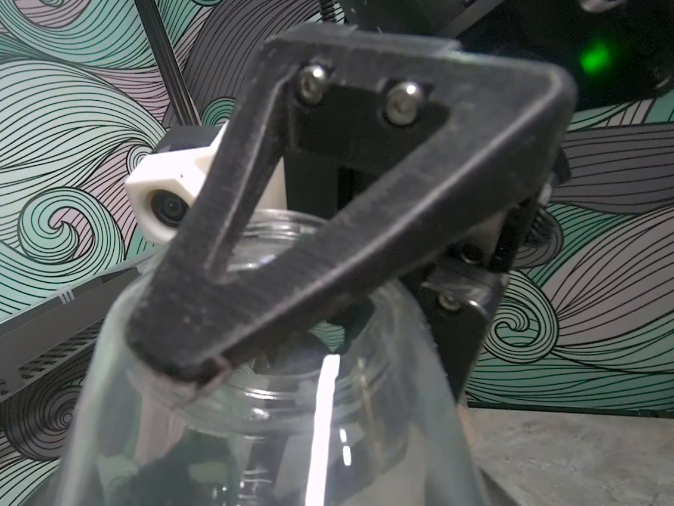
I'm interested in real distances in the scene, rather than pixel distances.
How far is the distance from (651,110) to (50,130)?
32.42 inches

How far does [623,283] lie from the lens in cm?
63.0

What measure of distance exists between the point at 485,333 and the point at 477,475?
0.099ft

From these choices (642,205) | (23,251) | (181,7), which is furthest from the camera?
(181,7)

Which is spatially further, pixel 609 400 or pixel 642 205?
pixel 609 400

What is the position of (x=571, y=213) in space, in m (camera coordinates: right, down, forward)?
(0.309, -0.051, 0.618)

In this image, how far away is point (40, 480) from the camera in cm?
50.6

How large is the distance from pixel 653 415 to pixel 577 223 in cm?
26.0

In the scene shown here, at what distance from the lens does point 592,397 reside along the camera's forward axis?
692 millimetres

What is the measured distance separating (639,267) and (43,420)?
2.800ft

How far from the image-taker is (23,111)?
1.763 ft

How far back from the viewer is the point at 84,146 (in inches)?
24.23

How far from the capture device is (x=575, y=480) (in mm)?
536

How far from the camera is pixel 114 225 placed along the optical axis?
25.35 inches

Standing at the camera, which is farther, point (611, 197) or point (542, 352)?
point (542, 352)

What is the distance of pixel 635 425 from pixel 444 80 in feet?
2.162

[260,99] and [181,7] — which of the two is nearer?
[260,99]

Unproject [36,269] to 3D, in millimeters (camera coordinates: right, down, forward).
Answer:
(-450, 23, 527)

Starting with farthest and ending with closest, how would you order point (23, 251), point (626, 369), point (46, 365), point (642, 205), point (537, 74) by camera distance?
point (626, 369) → point (642, 205) → point (23, 251) → point (46, 365) → point (537, 74)

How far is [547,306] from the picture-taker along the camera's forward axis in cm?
67.0

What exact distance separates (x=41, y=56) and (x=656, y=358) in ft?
3.310

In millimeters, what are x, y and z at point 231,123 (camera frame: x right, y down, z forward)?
(-23, -26, 83)

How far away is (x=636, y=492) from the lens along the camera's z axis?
1.662 feet
